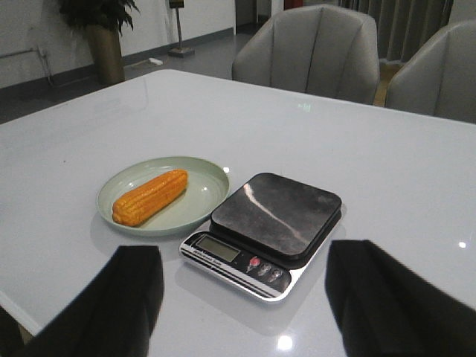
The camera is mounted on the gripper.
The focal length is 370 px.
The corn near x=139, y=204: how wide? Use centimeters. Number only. 4.4
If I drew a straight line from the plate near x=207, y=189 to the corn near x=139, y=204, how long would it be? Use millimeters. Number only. 121
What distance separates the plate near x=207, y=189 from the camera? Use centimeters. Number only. 58.2
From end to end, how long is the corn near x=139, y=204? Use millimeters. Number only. 124
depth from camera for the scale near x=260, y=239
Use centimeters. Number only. 43.1
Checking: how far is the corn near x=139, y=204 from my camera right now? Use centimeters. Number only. 49.8
